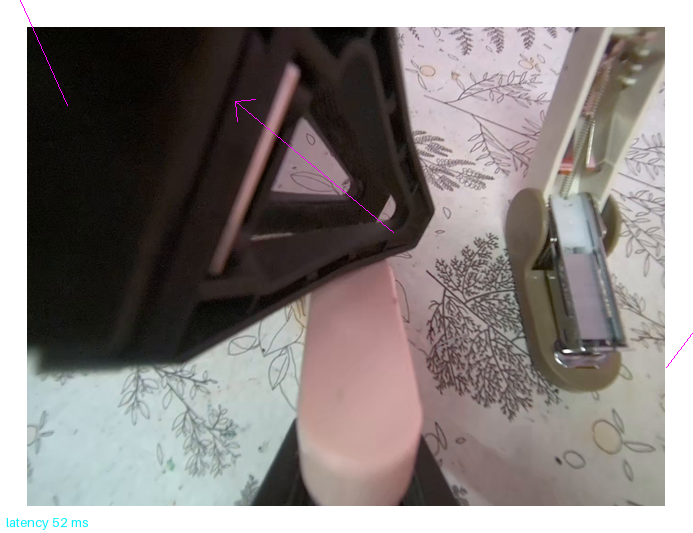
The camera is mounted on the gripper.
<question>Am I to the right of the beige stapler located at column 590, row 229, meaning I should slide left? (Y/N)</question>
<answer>N.</answer>
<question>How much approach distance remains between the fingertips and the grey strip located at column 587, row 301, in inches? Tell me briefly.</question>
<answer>About 0.8 inches along the axis.</answer>
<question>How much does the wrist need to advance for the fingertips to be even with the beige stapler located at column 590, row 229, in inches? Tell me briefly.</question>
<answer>The beige stapler located at column 590, row 229: 1.4 inches.</answer>
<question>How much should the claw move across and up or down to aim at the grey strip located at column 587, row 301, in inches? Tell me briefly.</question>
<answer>3.0 inches right and 1.2 inches up.</answer>
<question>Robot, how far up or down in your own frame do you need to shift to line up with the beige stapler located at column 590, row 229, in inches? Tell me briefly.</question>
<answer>1.9 inches up in the wrist view.</answer>
